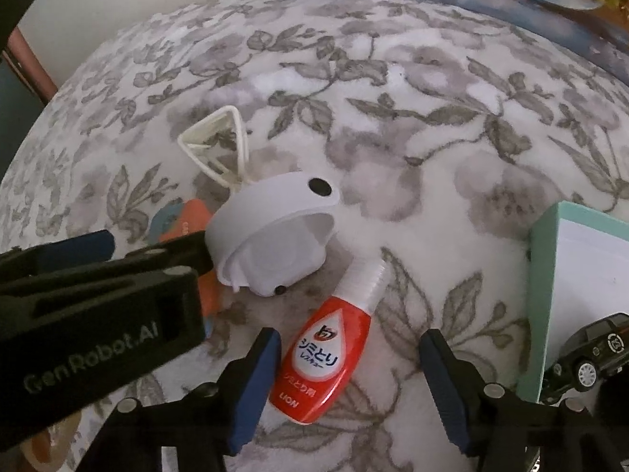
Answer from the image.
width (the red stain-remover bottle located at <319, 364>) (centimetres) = 2.5
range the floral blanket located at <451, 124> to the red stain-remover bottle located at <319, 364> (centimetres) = 15.4
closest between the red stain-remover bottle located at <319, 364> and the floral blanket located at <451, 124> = red stain-remover bottle
